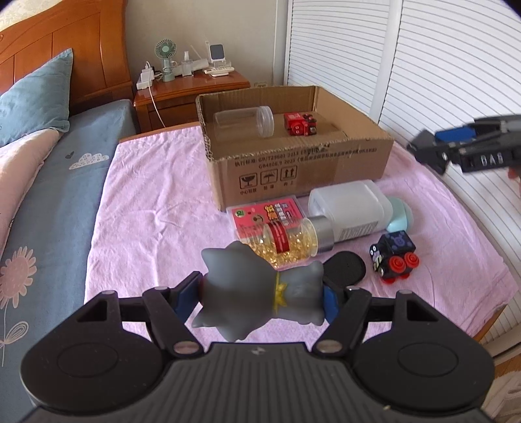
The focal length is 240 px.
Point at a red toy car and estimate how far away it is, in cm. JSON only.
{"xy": [300, 124], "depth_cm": 37.2}
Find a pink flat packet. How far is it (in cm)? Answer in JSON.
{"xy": [267, 215], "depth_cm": 27.6}
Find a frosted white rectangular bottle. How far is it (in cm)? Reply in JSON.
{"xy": [348, 207], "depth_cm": 24.4}
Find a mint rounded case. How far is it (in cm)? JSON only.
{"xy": [401, 216], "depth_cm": 26.0}
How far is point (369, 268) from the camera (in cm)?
23.8
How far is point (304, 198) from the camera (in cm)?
30.9
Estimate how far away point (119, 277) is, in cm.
22.7
